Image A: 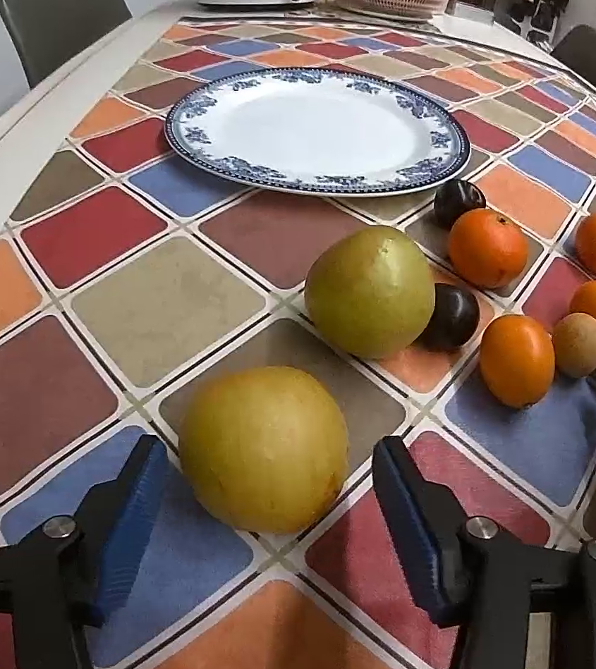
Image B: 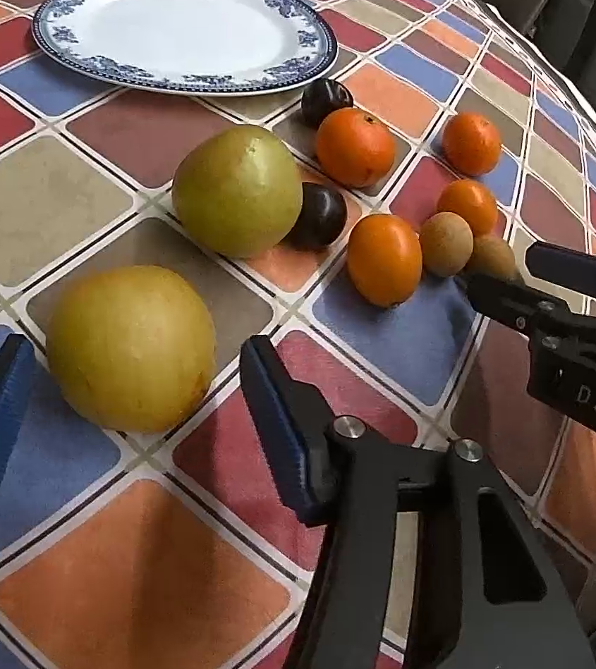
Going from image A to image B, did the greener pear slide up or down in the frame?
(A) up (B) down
(A)
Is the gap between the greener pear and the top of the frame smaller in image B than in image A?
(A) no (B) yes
(B)
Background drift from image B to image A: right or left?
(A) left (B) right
(B)
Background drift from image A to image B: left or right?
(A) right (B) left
(B)
